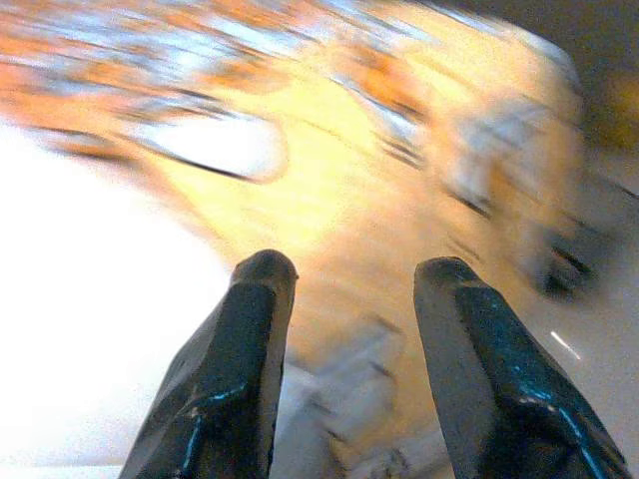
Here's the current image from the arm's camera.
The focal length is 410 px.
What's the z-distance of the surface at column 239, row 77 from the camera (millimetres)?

Close to 487 mm.

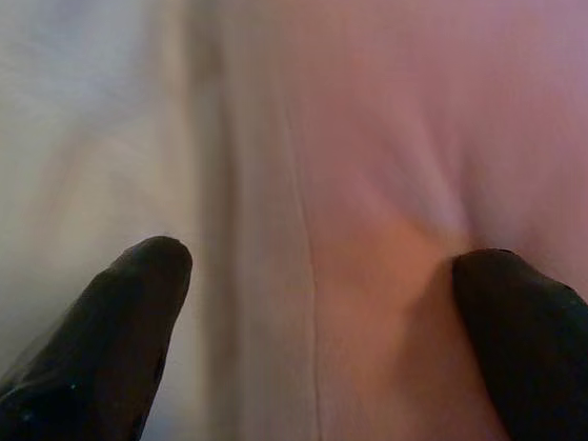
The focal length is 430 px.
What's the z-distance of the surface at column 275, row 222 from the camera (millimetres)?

Close to 113 mm.

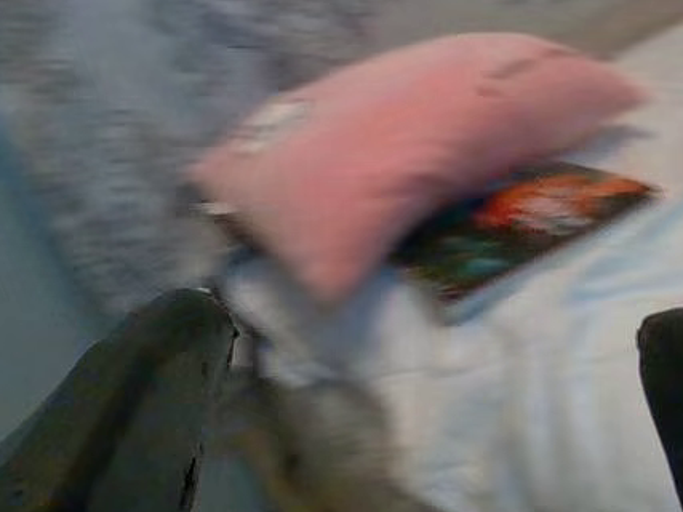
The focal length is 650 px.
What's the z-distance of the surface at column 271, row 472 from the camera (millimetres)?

Close to 770 mm.

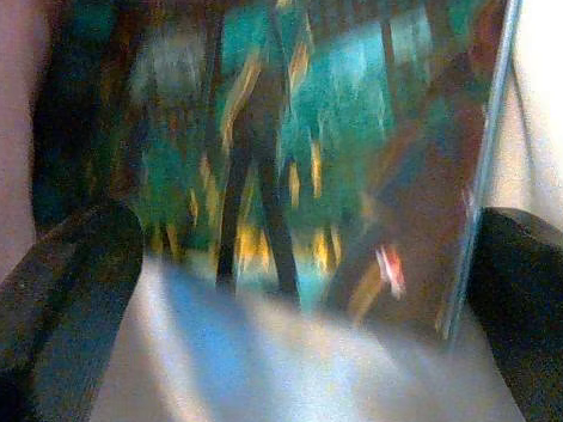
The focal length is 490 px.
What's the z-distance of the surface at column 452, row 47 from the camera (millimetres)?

Close to 95 mm.

